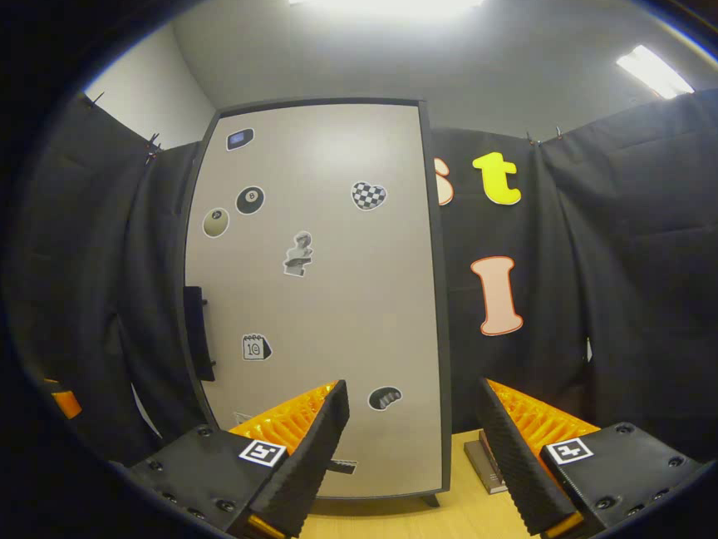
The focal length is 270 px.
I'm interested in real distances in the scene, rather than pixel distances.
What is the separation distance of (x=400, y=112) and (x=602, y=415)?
116.2 cm

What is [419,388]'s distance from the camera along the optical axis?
1.127 ft

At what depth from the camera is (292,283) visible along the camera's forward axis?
349 mm

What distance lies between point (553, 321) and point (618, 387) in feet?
1.291

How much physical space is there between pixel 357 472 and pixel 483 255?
0.966 metres

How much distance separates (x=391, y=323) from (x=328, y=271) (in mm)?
116

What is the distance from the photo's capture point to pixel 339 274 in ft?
1.157

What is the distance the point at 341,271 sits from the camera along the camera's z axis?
0.353m

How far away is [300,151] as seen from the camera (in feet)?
1.187

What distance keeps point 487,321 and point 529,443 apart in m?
0.987

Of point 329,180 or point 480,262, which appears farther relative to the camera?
point 480,262

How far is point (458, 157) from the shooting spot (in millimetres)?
1067

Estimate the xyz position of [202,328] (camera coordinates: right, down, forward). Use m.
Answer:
(-0.225, 0.089, 0.319)

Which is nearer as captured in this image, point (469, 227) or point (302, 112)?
point (302, 112)

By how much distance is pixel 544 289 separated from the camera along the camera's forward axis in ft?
2.698

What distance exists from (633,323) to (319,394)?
89.6cm

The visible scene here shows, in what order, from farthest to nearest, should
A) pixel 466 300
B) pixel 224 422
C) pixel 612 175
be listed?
pixel 466 300
pixel 612 175
pixel 224 422

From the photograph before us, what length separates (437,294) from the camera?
1.160 feet

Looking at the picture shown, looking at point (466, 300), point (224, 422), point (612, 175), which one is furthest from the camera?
point (466, 300)

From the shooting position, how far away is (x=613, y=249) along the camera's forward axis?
1.774 feet

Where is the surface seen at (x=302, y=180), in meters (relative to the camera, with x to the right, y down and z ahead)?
(-0.086, -0.145, 0.359)

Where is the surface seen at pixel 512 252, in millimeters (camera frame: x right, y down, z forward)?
(629, -84, 959)

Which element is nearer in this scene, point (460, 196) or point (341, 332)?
point (341, 332)
